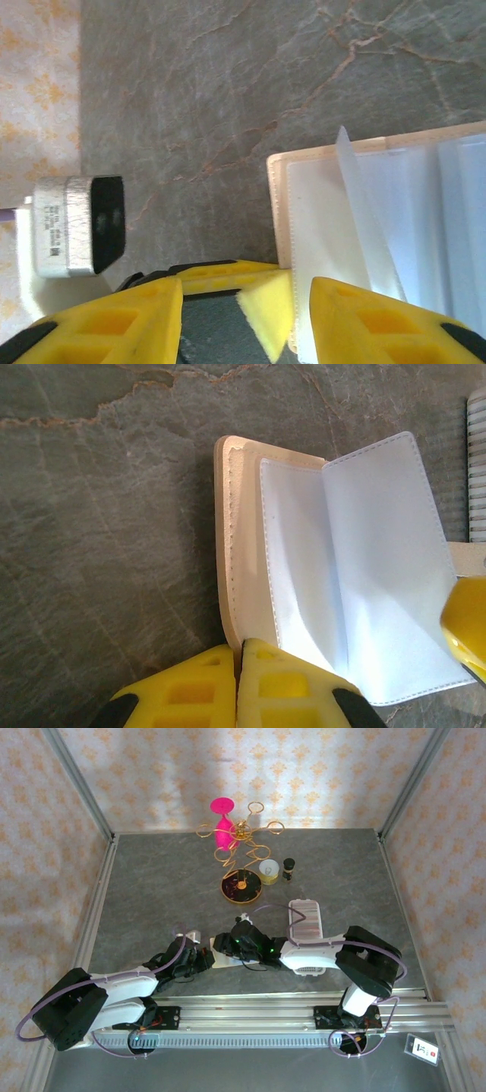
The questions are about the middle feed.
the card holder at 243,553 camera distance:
91 millimetres
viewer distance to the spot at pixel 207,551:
91 millimetres
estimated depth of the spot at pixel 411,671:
101 millimetres
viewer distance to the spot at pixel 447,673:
97 millimetres
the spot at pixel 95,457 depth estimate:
72 millimetres
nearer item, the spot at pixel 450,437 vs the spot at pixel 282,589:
The spot at pixel 282,589
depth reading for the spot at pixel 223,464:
87 millimetres
